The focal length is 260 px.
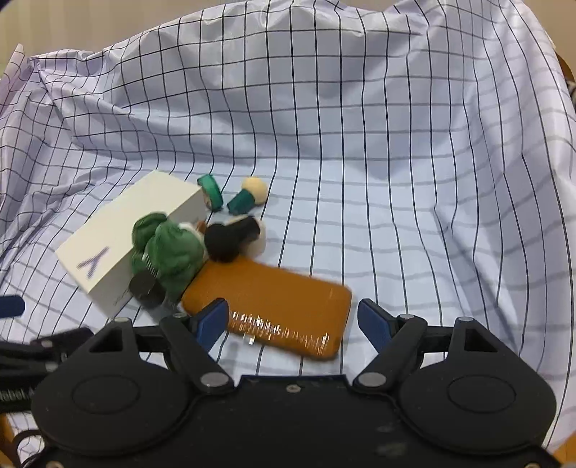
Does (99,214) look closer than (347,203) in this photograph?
Yes

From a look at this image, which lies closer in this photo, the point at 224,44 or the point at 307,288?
the point at 307,288

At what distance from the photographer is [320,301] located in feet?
0.79

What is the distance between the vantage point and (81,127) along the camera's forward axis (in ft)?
1.12

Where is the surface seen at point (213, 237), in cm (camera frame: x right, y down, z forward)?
(-8.1, 0.0, 25.9)

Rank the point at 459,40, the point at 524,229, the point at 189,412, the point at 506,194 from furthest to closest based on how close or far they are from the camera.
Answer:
the point at 459,40 → the point at 506,194 → the point at 524,229 → the point at 189,412

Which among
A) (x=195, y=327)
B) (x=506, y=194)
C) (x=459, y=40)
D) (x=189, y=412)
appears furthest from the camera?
(x=459, y=40)

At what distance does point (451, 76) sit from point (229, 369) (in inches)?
17.89

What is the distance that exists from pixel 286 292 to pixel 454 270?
206mm

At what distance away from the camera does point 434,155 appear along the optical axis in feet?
1.16

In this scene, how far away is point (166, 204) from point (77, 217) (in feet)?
0.66

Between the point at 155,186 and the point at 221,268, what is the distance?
0.14 metres

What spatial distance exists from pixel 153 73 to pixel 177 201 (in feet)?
0.77

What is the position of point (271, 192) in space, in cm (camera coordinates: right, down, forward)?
(-3.5, -6.4, 38.2)

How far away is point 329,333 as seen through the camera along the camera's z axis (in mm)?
218

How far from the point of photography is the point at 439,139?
13.50 inches

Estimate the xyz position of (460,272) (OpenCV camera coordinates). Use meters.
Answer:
(0.199, 0.043, 0.279)

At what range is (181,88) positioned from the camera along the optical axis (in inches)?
13.61

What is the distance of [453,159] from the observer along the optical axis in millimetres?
335

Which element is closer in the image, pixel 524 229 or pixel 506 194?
pixel 524 229

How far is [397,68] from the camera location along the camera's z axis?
11.89 inches

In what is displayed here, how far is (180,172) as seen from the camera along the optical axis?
0.41 metres
